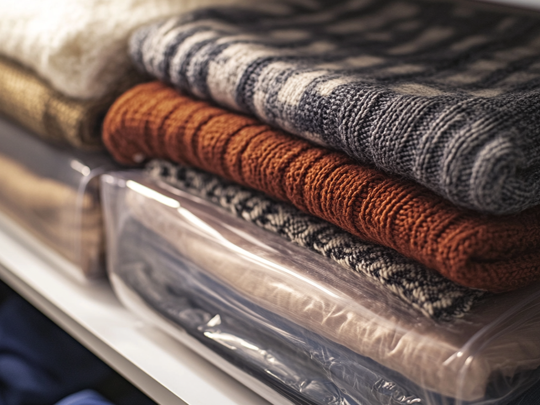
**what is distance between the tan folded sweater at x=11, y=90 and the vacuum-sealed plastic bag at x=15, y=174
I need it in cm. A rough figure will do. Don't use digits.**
ten centimetres

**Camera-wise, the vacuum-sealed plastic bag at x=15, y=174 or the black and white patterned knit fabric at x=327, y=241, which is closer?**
the black and white patterned knit fabric

